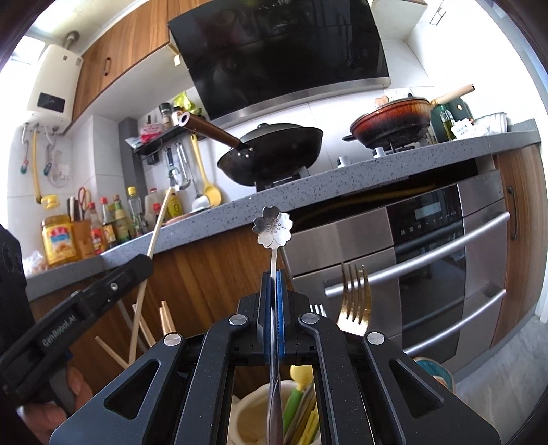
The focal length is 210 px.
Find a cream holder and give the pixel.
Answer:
(253, 421)

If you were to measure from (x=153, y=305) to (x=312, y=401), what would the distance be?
0.439 m

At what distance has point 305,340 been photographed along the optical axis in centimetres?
7.3

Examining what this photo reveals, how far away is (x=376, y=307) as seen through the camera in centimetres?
35.6

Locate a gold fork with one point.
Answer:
(355, 301)

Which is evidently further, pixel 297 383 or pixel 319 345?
pixel 297 383

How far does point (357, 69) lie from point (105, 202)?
1.212 meters

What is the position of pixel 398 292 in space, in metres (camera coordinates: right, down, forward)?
(0.243, 0.130, 0.347)

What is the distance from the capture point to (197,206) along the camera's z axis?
3.010 ft

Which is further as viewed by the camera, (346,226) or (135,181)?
(135,181)

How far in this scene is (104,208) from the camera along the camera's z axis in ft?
2.076

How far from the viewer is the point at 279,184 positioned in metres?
0.620

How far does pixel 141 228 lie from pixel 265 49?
89.7cm

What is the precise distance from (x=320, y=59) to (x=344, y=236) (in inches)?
31.91

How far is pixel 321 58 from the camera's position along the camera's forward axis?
0.678m

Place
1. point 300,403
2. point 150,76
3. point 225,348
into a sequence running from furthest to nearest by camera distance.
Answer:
point 150,76, point 300,403, point 225,348

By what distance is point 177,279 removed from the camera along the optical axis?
0.397 m

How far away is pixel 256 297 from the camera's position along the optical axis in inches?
3.97

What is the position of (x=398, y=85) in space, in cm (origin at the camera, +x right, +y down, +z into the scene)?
(64.0, -72.6, 76.1)

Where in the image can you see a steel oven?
(428,267)
